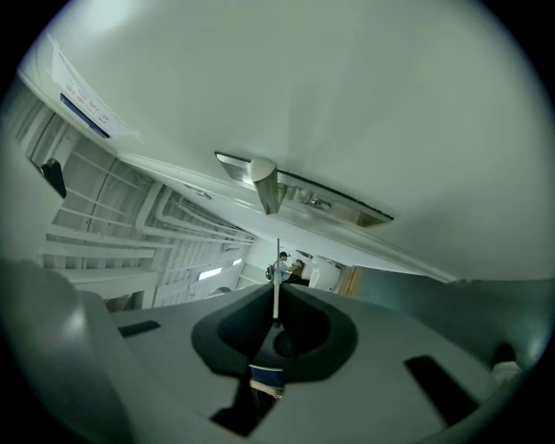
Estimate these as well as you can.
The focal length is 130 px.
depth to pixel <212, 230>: 92 inches
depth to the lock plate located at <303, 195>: 9 inches
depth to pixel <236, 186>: 13 inches
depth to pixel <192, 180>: 15 inches
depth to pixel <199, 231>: 77 inches
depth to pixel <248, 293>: 3 inches
